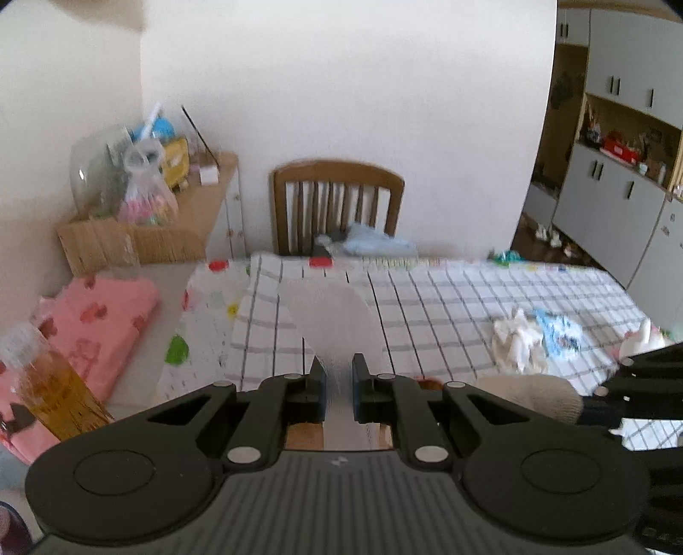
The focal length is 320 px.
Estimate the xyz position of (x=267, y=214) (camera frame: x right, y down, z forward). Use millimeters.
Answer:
(-271, -265, 1180)

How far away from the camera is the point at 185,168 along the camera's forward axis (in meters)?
0.808

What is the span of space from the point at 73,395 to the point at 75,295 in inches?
13.36

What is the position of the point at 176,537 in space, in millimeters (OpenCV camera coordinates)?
(-25, 39, 33)

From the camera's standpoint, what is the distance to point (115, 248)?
1.610ft

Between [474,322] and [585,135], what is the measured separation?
257.0cm

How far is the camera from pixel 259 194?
3.687 feet

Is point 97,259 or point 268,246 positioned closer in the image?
point 97,259

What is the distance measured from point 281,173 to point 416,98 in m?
0.555

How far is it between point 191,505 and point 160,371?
0.386 m

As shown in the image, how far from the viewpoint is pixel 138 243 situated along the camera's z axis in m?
0.509

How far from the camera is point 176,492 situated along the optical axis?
4.2 centimetres

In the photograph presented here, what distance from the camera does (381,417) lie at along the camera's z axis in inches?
3.80

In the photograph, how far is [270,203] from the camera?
115.2cm

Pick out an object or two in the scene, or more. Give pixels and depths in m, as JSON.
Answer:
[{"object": "wooden chair", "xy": [337, 201], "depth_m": 1.136}, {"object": "white sock", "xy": [333, 316], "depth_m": 0.154}, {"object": "pink blanket", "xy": [98, 325], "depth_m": 0.383}, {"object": "crumpled white cloth", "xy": [517, 342], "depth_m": 0.411}, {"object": "cluttered wooden cabinet", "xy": [192, 201], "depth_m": 0.721}, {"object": "checked tablecloth", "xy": [470, 299], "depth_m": 0.519}]

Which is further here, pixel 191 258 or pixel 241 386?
pixel 191 258

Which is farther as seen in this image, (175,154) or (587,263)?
(587,263)

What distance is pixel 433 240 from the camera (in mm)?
1364
